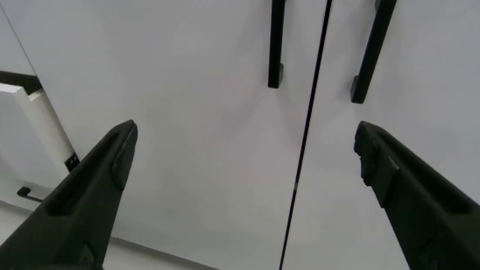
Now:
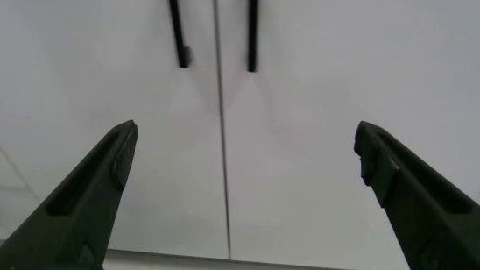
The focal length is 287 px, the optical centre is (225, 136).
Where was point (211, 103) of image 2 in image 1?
[295, 127]
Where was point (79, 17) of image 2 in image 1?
[166, 20]
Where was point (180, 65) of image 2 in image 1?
[269, 84]
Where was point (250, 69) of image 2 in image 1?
[354, 100]
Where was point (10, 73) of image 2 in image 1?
[88, 70]
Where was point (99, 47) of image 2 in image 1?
[182, 53]
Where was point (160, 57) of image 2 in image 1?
[247, 71]
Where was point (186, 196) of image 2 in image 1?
[243, 216]
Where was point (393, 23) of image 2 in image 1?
out of view
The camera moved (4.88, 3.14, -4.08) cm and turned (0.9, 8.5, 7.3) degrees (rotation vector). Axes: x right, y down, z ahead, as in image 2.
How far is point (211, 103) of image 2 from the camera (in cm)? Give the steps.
Match in image 1: (295, 127)
Lens distortion: small
Corrected for the turn = (295, 127) rotated by (-0.9, -8.5, -7.3) degrees = (250, 126)
Disparity in x = 250 - 211 = 39 px
Pixels from centre = 250 - 225 = 25 px
Depth = (focal length * move right - pixels from centre * move ahead) / disparity = (287 * 4.88 - 25 * (-4.08)) / 39 = (1400.56 - (-102)) / 39 = 1502.56 / 39 = 38.5 cm
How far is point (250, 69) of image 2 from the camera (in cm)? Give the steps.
Match in image 1: (354, 100)
Lens distortion: small
Corrected for the turn = (354, 100) rotated by (-0.9, -8.5, -7.3) degrees = (301, 94)
Disparity in x = 301 - 250 = 51 px
Pixels from centre = 301 - 225 = 76 px
Depth = (focal length * move right - pixels from centre * move ahead) / disparity = (287 * 4.88 - 76 * (-4.08)) / 51 = (1400.56 - (-310.08)) / 51 = 1710.64 / 51 = 33.5 cm
